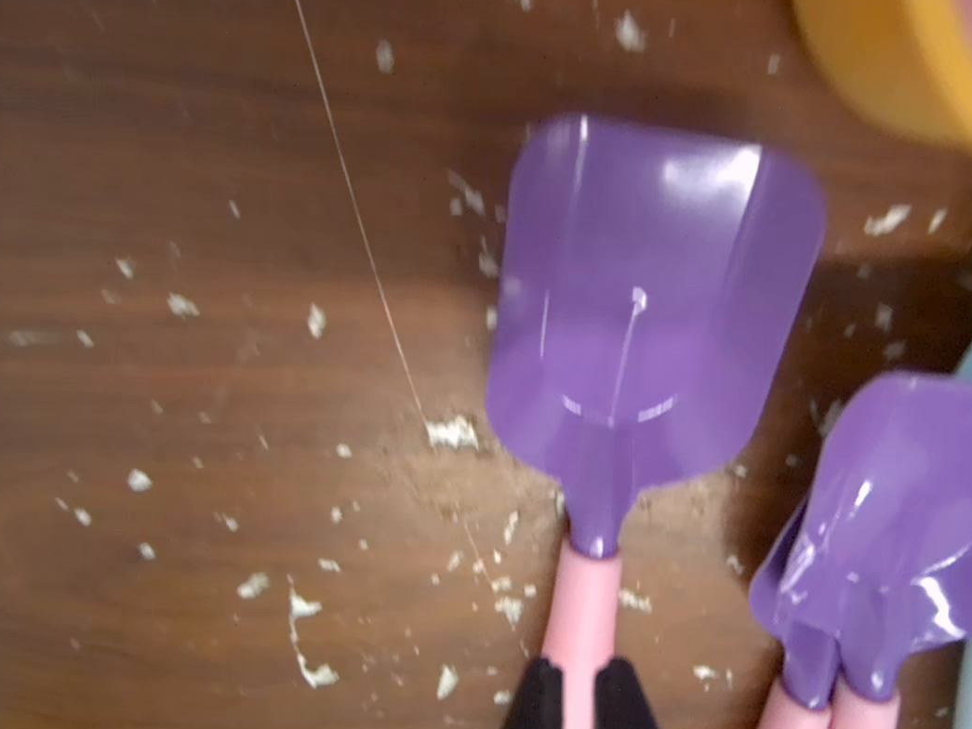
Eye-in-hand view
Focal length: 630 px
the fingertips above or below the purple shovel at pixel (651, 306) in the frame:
below
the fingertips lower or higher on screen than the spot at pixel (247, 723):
higher
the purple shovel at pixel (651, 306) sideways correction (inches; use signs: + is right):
0.8
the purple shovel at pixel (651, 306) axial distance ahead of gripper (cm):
7.9
